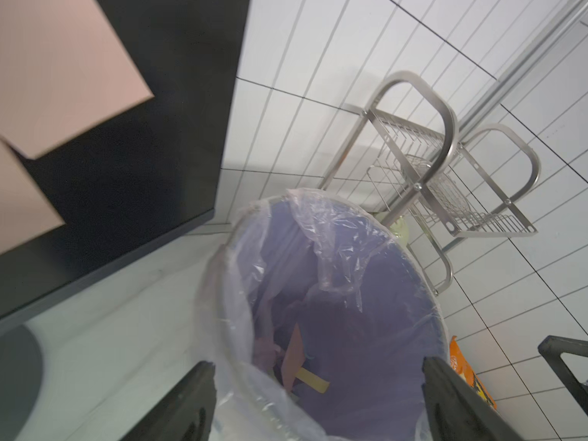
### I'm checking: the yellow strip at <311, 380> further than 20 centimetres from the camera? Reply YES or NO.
YES

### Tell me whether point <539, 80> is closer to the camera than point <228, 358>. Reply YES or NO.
NO

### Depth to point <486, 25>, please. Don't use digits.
forty-four centimetres

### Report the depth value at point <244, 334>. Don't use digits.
nineteen centimetres

